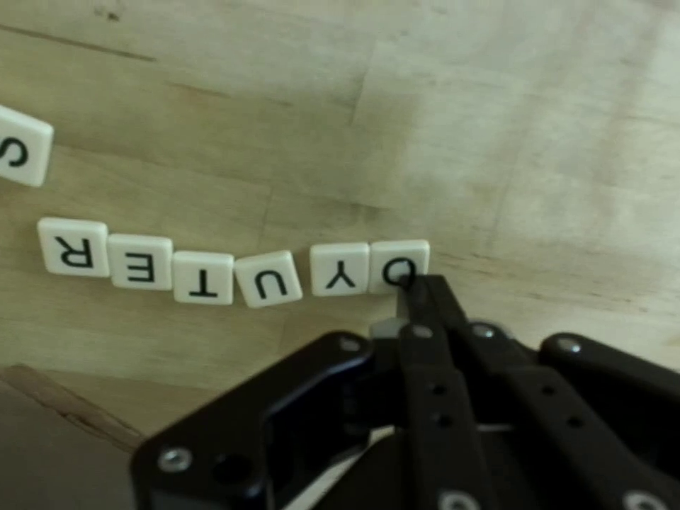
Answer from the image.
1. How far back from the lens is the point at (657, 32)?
I'd estimate 13.2 centimeters.
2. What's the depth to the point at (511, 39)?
Looks like 13.0 centimeters.
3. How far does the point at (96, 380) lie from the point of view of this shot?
It's about 19.4 centimeters away.
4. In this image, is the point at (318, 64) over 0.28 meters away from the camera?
No
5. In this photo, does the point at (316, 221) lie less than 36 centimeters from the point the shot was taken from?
Yes
